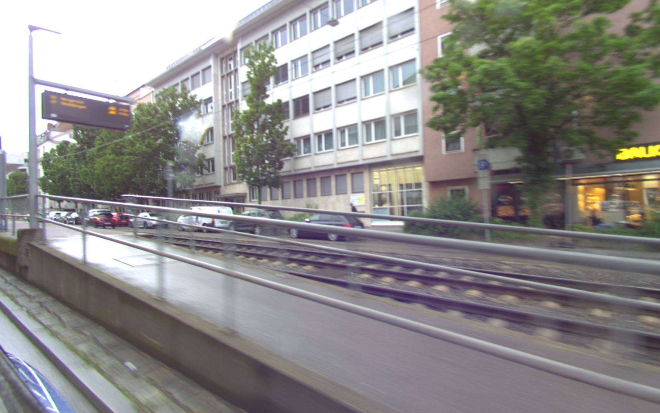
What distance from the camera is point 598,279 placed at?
7.76 m

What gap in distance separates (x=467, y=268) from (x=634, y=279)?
11.1ft

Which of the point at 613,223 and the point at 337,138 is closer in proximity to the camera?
the point at 613,223

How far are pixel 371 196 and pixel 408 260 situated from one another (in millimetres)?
14292

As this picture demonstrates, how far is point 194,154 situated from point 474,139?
79.9 ft

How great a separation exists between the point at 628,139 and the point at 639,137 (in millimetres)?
327

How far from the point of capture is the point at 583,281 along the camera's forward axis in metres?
7.85

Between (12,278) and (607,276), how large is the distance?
41.9 ft

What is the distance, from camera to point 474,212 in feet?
54.1

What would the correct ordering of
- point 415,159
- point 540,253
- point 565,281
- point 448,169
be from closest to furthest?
point 565,281 < point 540,253 < point 448,169 < point 415,159

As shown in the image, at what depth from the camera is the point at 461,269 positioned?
9.52m

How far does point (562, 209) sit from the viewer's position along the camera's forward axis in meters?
17.6

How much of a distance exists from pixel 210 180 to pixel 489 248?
1157 inches

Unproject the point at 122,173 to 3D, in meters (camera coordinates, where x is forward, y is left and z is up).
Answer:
(36.95, 21.27, 3.30)

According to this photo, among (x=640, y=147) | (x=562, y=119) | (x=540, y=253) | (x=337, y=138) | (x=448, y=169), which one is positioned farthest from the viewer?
(x=337, y=138)

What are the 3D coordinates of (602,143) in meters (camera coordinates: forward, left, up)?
(13.72, -10.29, 2.30)

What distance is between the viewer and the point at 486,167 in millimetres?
15468

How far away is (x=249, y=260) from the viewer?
39.3 ft

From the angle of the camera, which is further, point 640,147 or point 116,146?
point 116,146

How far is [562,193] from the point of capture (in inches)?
694

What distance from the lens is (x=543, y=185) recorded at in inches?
576

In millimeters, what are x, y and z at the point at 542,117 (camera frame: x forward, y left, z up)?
(13482, -7906, 3235)

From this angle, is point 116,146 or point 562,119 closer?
point 562,119
